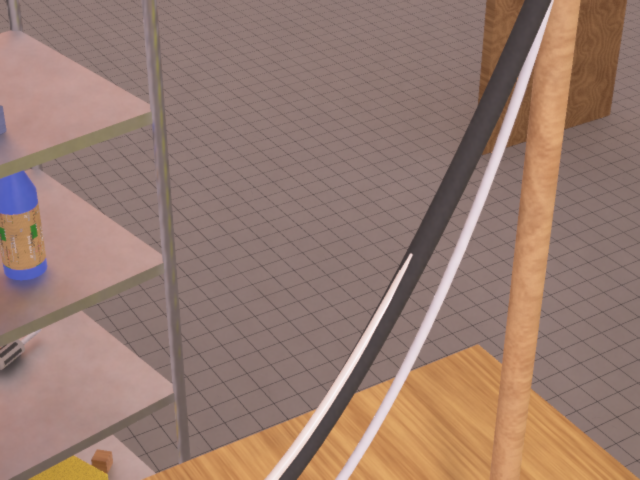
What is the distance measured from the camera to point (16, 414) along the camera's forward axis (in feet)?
5.007

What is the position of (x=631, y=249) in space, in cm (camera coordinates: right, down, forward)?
(69.9, 2.1, 265.5)

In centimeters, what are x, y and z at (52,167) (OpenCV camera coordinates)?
(-67.0, -18.2, 296.5)

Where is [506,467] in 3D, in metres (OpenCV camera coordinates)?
(0.109, 0.133, 0.693)

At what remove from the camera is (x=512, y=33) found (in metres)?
0.537

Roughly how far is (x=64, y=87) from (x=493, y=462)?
86.4 centimetres

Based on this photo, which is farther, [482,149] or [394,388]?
[394,388]

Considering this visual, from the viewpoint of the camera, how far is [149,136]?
3109 millimetres

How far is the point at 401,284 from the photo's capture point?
54.9 centimetres

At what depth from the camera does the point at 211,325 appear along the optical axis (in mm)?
2407

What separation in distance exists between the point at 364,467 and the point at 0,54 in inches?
33.81

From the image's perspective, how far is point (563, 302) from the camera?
2.480 meters

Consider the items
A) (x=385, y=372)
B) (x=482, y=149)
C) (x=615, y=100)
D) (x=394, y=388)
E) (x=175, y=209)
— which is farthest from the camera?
(x=615, y=100)

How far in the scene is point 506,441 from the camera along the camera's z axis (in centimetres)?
68.3

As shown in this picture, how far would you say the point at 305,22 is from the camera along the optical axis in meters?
3.779

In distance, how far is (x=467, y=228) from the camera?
571mm

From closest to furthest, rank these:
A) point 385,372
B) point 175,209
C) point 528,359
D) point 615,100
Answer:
point 528,359, point 385,372, point 175,209, point 615,100

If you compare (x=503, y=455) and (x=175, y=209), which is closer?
(x=503, y=455)

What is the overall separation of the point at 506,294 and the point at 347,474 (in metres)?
1.957

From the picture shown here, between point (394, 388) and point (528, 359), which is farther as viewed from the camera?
point (528, 359)

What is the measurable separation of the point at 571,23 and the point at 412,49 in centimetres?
309.5

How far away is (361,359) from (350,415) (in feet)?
1.159

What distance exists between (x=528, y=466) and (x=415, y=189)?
2051 mm
